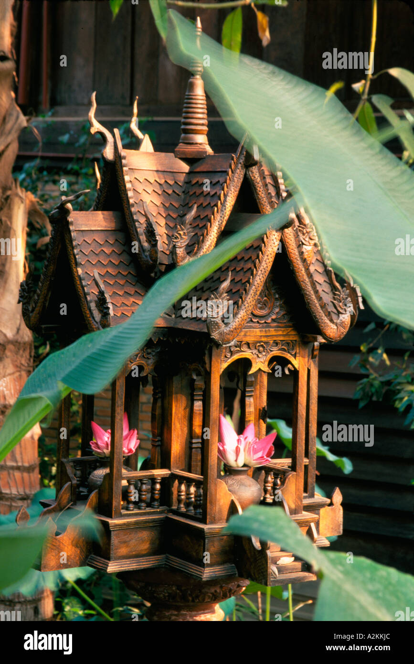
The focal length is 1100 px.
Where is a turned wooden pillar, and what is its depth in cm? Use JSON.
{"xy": [300, 425], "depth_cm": 183.0}
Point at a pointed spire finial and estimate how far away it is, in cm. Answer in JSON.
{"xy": [194, 114], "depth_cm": 189.4}
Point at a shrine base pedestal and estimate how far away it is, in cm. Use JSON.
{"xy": [182, 594], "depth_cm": 181.7}
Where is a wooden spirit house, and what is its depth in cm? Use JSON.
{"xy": [189, 366], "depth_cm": 178.0}
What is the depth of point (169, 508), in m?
1.795
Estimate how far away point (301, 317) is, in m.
1.811
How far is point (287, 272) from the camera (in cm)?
178.9
